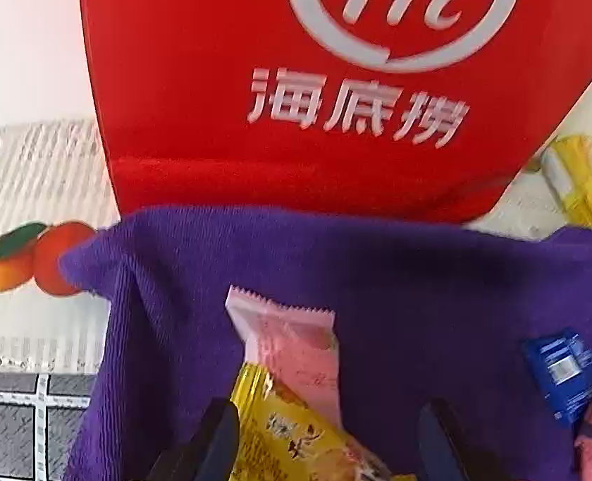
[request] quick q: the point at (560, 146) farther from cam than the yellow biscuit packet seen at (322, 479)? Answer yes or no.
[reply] Yes.
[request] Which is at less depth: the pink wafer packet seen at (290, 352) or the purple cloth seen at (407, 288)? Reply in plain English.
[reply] The pink wafer packet is closest.
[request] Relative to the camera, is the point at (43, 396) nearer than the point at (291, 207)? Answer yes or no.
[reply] Yes.
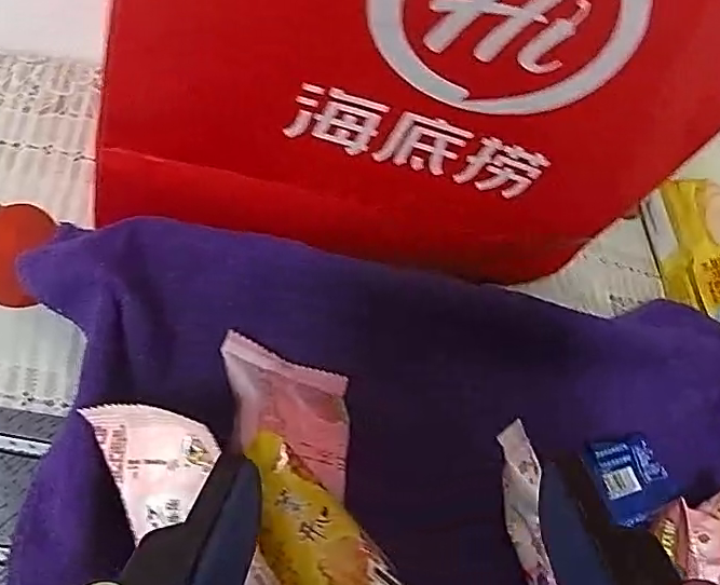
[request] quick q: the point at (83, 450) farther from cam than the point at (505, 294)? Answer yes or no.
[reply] No.
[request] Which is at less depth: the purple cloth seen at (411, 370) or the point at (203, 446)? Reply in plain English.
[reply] The point at (203, 446) is closest.
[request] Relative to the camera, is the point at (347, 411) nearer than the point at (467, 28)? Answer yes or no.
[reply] No.
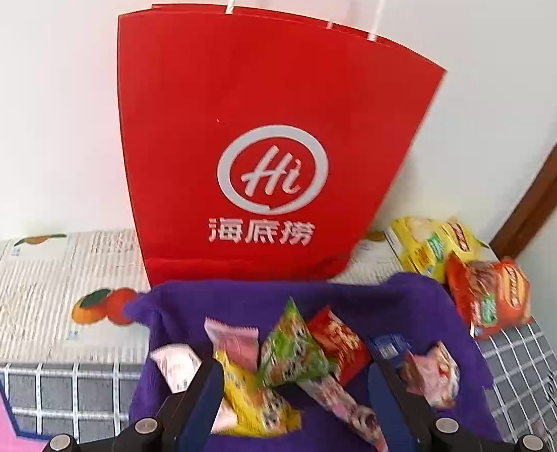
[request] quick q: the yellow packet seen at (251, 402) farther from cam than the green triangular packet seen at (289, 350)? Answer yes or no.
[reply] No.
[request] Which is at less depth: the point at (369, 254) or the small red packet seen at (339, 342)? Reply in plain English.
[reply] The small red packet seen at (339, 342) is closest.
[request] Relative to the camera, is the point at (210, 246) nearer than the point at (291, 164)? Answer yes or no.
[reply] No.
